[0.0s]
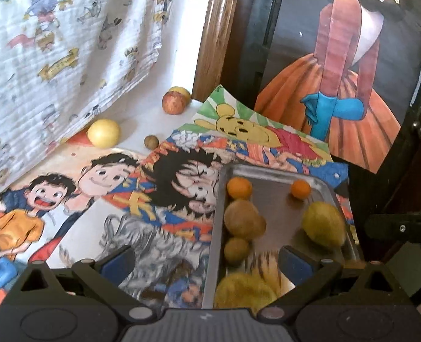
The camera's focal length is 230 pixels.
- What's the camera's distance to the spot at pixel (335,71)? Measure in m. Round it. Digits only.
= 0.66
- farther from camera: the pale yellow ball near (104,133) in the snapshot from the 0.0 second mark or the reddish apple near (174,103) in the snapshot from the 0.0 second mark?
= reddish apple
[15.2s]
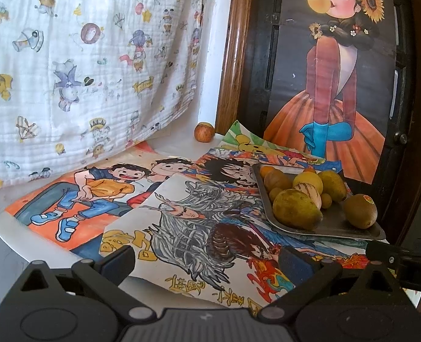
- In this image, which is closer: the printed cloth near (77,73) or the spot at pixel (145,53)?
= printed cloth near (77,73)
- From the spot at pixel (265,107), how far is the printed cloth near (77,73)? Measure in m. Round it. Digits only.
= 0.85
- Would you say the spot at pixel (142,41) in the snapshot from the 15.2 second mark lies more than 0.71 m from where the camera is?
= No.
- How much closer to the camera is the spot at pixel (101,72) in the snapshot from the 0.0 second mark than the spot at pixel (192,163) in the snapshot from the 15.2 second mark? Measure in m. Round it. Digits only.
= 0.17
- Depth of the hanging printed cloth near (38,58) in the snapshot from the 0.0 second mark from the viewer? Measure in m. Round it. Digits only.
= 0.19
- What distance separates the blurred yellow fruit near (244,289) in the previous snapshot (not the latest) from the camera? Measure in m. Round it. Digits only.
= 0.16
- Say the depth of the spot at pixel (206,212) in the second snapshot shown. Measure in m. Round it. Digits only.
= 0.30
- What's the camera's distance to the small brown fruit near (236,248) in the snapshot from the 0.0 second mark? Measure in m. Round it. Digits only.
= 0.23
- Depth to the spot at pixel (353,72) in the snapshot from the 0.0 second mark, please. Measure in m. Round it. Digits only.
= 0.64
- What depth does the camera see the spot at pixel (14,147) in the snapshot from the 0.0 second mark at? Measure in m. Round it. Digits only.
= 0.20
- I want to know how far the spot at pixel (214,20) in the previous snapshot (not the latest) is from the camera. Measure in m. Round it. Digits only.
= 0.52
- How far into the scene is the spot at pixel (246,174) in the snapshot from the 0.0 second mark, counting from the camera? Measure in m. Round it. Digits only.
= 0.38
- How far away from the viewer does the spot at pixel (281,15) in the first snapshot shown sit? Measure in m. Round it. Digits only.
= 0.63
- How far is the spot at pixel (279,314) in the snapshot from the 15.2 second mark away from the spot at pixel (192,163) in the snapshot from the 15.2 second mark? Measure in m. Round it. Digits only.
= 0.46
